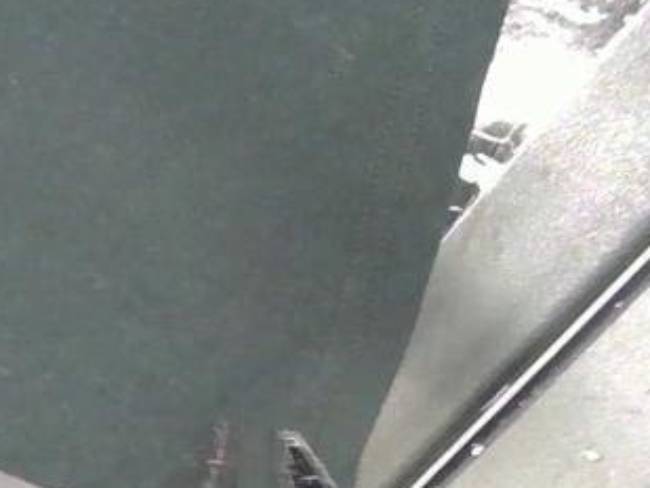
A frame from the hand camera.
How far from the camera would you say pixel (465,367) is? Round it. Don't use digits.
twenty-one centimetres
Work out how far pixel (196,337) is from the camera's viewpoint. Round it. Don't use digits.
twenty-three centimetres
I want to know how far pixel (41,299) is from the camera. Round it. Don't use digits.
twenty-three centimetres
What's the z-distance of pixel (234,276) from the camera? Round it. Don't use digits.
twenty-two centimetres
